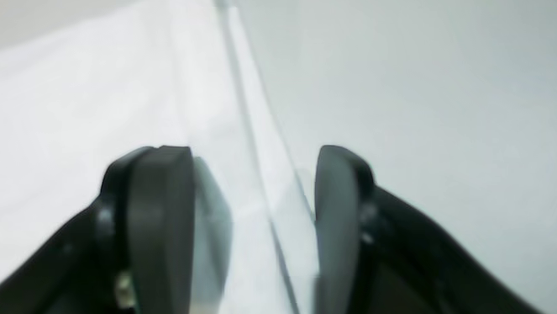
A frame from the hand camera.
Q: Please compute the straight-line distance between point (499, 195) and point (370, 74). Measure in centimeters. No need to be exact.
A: 5 cm
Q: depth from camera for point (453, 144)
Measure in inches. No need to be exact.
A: 5 in
